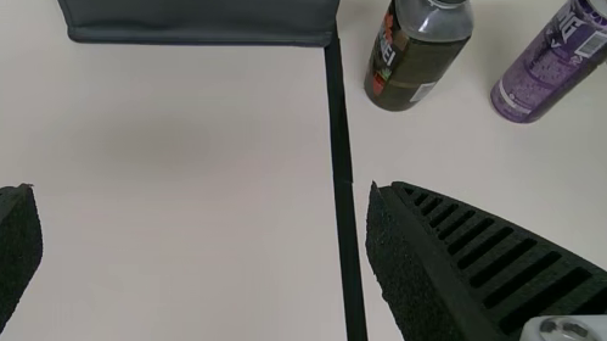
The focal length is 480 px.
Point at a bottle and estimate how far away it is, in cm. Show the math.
Position in the image: (420, 38)
Edge pixels: (384, 16), (463, 47)
Size in the image = √((463 − 384)² + (47 − 16)²) = 85 px
Physical size ≈ 7.4 cm
Depth = focal length × physical size ÷ size in the image = 480 × 7.4 ÷ 85 = 41.8 cm
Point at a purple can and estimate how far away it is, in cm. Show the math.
Position in the image: (560, 51)
Edge pixels: (545, 26), (591, 72)
Size in the image = √((591 − 545)² + (72 − 26)²) = 65 px
Physical size ≈ 5.6 cm
Depth = focal length × physical size ÷ size in the image = 480 × 5.6 ÷ 65 = 41.4 cm
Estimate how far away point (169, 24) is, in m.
0.529
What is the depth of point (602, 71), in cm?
54.8
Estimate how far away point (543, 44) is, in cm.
43.5
